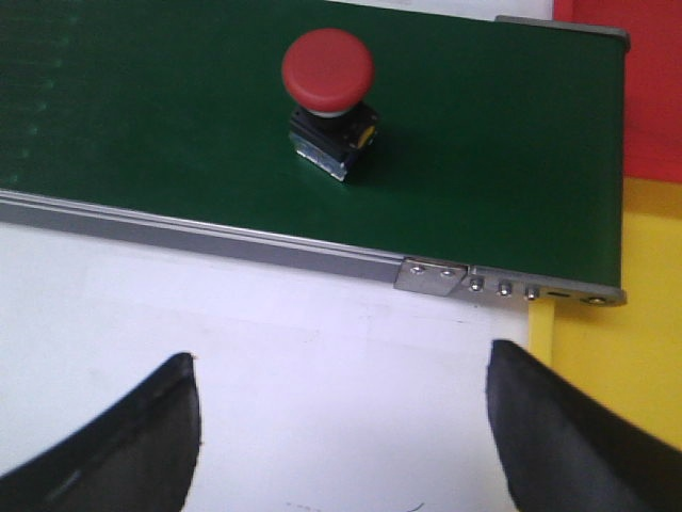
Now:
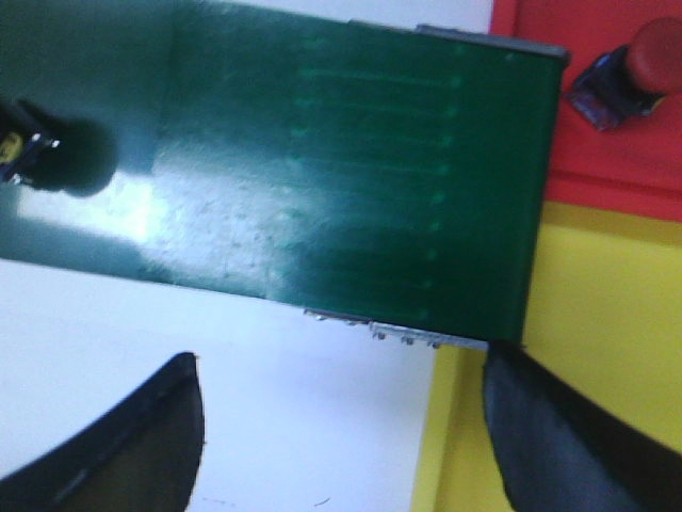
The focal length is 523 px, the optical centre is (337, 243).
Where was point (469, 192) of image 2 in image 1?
[555, 146]
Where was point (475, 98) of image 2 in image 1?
[552, 70]
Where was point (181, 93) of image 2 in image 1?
hidden
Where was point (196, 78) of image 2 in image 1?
hidden
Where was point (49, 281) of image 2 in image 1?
[146, 266]
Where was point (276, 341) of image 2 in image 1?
[361, 326]
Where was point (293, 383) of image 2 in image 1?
[379, 369]
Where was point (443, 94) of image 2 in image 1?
[522, 67]
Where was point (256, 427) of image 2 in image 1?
[341, 415]
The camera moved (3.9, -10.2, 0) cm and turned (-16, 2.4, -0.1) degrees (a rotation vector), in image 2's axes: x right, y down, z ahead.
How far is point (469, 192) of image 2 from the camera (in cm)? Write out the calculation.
In image 1: (555, 146)
Lens distortion: small
With the camera's turn undone = (555, 146) rotated by (16, -2.4, 0.1) degrees = (550, -14)
Parallax in y = -14 - 192 = -206 px
Pixels from centre = -14 - 243 = -257 px
Depth = (focal length · move down - pixels from centre · move ahead) / parallax = (523 · (-10.2) - (-257) · 0) / (-206) = (-5334.6 - 0) / (-206) = -5334.6 / (-206) = 25.9 cm
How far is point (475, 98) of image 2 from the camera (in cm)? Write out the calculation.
In image 1: (552, 70)
Lens distortion: small
With the camera's turn undone = (552, 70) rotated by (16, -2.4, 0.1) degrees = (557, -108)
Parallax in y = -108 - 98 = -206 px
Pixels from centre = -108 - 243 = -351 px
Depth = (focal length · move down - pixels from centre · move ahead) / parallax = (523 · (-10.2) - (-351) · 0) / (-206) = (-5334.6 - 0) / (-206) = -5334.6 / (-206) = 25.9 cm
